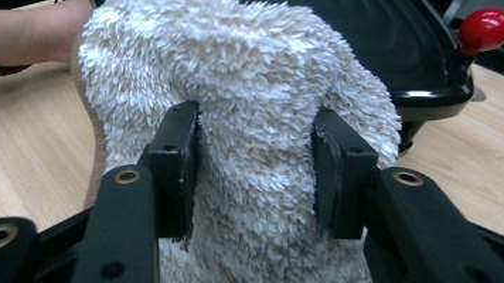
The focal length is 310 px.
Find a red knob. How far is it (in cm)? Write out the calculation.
Location: (484, 29)
Opposite edges: (479, 11), (491, 48)
Apparent size = sqrt((491 - 479)^2 + (48 - 11)^2) = 39 px
Actual size: about 2.4 cm
Distance = focal length * actual size / apparent size = 310 * 2.4 / 39 = 19.1 cm
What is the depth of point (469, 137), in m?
0.349
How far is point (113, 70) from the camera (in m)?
0.111
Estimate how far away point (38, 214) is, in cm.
24.4
